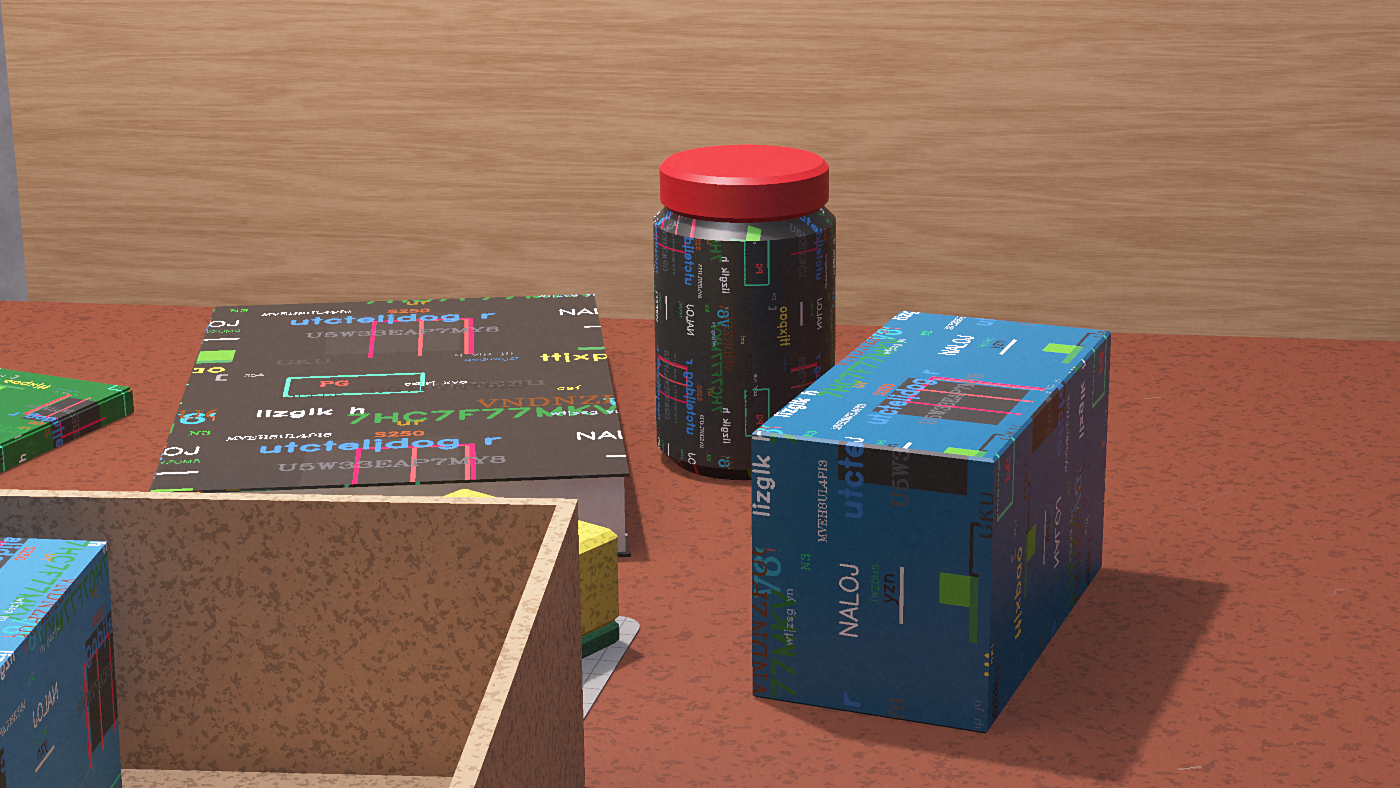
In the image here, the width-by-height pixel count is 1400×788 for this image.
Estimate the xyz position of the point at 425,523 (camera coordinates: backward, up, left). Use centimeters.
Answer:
(-59.9, -3.1, 6.6)

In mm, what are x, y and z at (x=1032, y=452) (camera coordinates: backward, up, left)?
(-661, -15, -88)

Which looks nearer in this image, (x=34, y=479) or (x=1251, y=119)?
(x=34, y=479)

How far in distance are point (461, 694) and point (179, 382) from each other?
14.83 inches

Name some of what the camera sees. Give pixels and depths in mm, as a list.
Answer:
- jar (739, 297): 814 mm

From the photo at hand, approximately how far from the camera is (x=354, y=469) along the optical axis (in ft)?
2.52

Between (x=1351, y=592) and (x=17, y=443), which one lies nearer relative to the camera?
(x=1351, y=592)

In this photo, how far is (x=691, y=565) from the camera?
764mm

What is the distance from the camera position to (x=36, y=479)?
2.778ft

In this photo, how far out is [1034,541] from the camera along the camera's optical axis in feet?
2.21

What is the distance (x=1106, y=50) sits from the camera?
109.6 centimetres

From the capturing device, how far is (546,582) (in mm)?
547

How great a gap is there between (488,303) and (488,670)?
0.36 metres

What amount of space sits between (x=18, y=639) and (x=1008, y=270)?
676 mm

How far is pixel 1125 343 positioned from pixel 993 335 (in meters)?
0.27

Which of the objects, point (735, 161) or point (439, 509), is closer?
point (439, 509)

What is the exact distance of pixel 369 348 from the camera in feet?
2.94

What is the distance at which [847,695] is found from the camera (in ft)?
2.16
